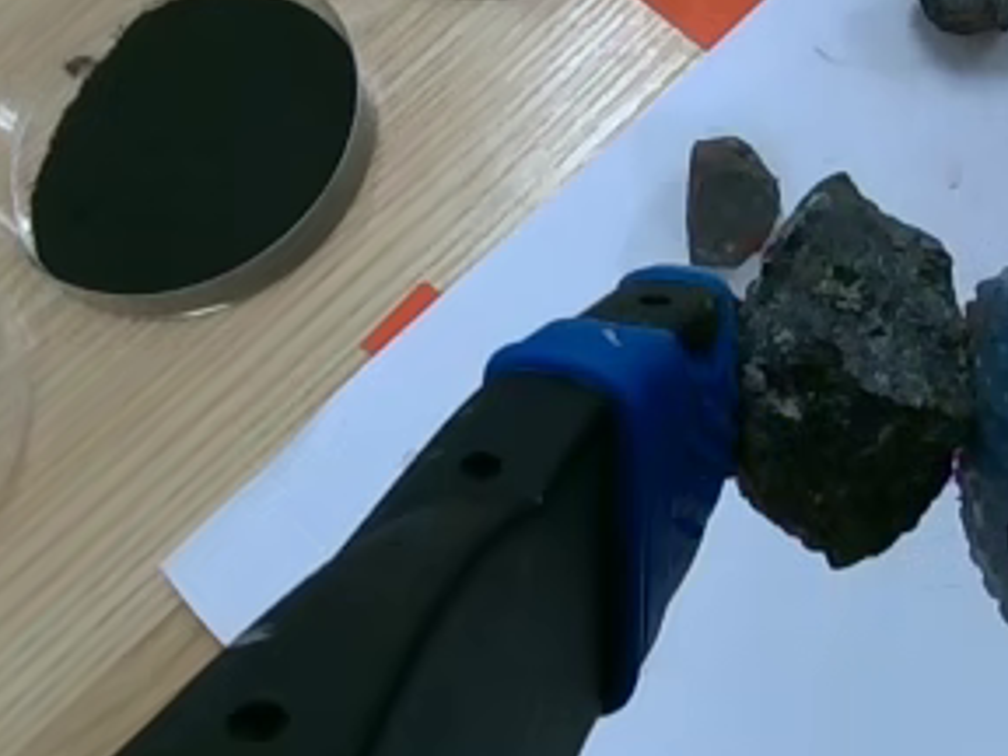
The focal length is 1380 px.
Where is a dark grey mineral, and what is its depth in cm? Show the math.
Pixel: (848, 327)
Endpoints: (743, 371), (967, 371)
Size in the image = 967 - 743 = 224 px
Real size ≈ 2.2 cm
Depth = focal length × real size / size in the image = 1380 × 2.2 / 224 = 13.6 cm
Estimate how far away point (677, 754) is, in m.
0.26
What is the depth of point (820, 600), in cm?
26.8
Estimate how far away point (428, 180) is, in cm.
31.1
